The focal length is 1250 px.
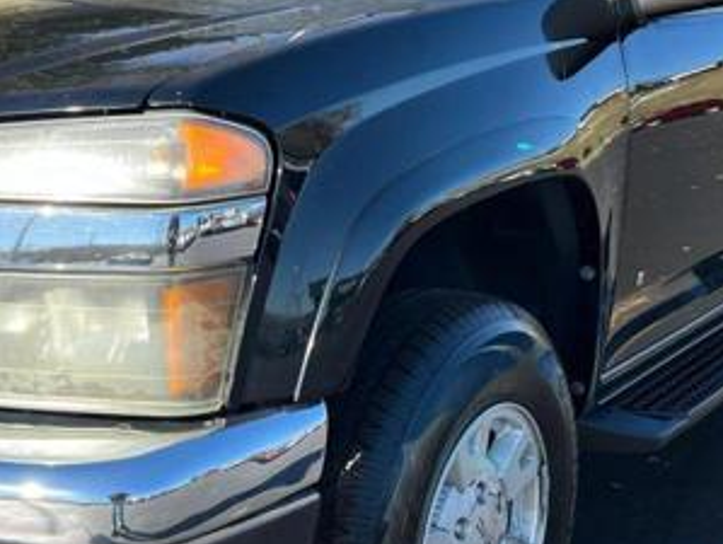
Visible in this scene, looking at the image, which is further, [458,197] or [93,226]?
[458,197]

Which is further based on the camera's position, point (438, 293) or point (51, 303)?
point (438, 293)

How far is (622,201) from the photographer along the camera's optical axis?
2803mm

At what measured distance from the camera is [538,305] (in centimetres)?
286

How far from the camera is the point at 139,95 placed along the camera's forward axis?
6.09ft

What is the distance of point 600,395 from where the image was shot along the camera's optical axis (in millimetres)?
2987

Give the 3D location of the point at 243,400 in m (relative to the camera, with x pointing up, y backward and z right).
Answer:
(-0.19, -1.86, -0.18)

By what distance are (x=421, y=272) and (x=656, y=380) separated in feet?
3.75

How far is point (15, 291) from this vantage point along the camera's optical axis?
1.82 meters

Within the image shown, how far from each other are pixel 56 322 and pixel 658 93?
65.0 inches

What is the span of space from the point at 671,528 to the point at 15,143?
2.39m

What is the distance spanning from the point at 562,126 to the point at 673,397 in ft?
3.40

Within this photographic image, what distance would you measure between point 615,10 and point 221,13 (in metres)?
0.90

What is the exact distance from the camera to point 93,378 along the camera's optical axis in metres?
1.82

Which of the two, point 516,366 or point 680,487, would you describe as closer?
point 516,366

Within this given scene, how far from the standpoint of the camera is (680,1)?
9.27ft

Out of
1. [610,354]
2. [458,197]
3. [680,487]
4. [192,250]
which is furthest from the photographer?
[680,487]

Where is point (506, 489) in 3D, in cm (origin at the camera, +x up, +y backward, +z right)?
(-43, -251, 29)

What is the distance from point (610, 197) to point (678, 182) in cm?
42

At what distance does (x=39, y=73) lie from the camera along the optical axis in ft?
6.45

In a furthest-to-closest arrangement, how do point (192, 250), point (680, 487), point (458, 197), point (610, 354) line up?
point (680, 487) > point (610, 354) > point (458, 197) > point (192, 250)

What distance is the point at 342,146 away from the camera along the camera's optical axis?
6.55 feet

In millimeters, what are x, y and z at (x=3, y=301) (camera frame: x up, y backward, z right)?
(-43, -1823, -532)
